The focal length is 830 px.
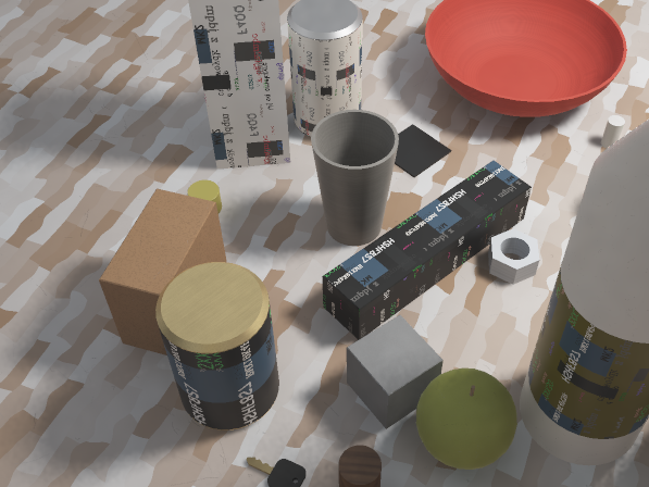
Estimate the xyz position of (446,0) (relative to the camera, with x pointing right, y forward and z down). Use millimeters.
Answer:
(125, 855, -249)

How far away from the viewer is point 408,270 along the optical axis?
64.4cm

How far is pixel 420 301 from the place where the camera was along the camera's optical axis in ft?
2.22

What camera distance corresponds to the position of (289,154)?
77.6cm

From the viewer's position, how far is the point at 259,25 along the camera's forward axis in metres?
0.67

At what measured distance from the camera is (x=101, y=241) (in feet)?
2.38

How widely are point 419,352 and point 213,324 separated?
0.15m

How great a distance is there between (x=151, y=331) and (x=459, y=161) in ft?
1.09

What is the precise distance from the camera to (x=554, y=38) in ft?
2.87

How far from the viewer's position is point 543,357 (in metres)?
0.54

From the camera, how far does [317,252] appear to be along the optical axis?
713mm

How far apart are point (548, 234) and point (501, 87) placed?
0.643 ft

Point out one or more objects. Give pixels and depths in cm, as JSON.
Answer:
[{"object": "bowl", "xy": [524, 47], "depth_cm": 88.4}, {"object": "bottle", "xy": [645, 264], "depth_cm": 41.6}, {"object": "can", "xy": [220, 344], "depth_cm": 52.3}, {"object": "cup", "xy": [354, 186], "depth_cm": 64.9}]

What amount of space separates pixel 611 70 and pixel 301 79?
30.4cm

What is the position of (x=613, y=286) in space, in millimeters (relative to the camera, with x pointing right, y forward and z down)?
(155, 440, 23)
